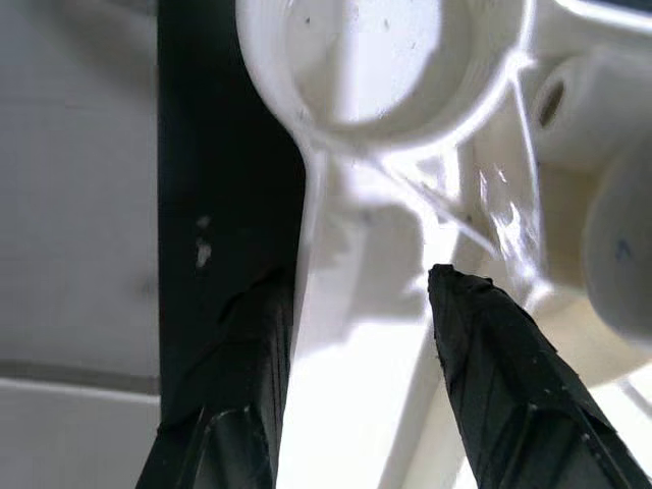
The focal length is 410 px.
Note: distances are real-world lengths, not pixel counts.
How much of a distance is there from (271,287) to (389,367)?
0.251ft

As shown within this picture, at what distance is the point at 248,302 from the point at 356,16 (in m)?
0.076

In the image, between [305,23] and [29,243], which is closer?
[305,23]

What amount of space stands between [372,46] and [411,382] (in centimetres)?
10.8

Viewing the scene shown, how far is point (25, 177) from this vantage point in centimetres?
85.6

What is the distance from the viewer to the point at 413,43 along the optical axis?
10.5 centimetres

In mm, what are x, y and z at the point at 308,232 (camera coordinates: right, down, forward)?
(-5, -3, 110)

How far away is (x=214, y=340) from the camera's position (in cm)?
7.3

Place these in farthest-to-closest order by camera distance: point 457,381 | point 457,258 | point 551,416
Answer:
point 457,258, point 457,381, point 551,416

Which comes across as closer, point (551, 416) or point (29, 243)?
point (551, 416)

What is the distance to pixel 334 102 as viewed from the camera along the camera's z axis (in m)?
0.106

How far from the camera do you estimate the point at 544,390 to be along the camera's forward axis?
6.3 cm

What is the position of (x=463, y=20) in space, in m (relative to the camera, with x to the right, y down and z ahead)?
(0.034, -0.055, 0.102)

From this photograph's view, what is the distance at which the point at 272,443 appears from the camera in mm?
69

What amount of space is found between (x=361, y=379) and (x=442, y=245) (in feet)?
0.185

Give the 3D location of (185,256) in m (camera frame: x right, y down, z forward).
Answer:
(-0.042, 0.004, 0.122)

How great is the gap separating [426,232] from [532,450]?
64 millimetres

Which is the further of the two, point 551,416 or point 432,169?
point 432,169

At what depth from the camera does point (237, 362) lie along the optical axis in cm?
6.8

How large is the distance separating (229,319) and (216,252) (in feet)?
0.153

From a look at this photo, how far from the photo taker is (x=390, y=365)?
14.0cm

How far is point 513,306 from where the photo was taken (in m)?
0.077

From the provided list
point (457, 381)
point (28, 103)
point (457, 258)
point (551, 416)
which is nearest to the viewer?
point (551, 416)
